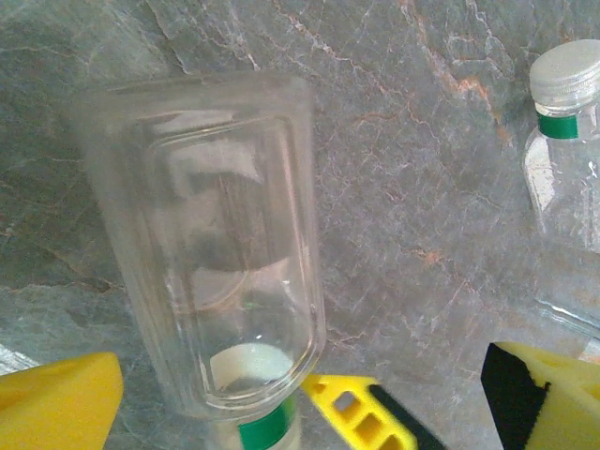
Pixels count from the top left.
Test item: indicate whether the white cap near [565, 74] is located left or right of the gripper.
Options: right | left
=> right
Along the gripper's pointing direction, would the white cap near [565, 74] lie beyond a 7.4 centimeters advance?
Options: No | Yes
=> Yes
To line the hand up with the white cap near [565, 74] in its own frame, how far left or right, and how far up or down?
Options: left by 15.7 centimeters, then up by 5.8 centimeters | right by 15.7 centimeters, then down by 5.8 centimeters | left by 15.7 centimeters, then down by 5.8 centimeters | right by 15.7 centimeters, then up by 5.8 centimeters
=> right by 15.7 centimeters, then up by 5.8 centimeters
